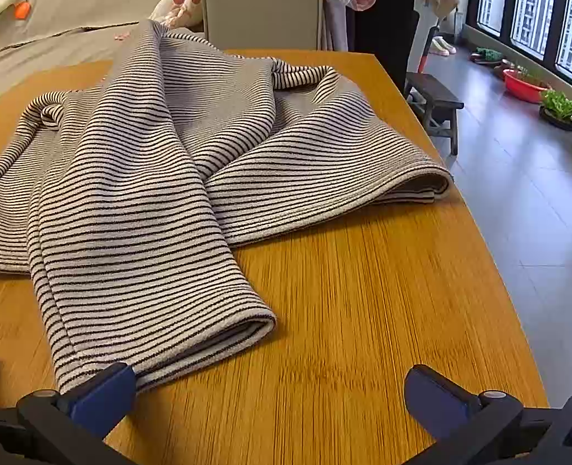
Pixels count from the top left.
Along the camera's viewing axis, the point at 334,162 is twenty-five centimetres out.
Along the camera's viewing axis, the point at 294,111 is thirty-one centimetres out.
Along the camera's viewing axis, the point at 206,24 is seventy-four centimetres out.
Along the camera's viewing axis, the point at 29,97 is forty-three centimetres out.
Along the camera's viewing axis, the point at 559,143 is one hundred sixty-seven centimetres out.
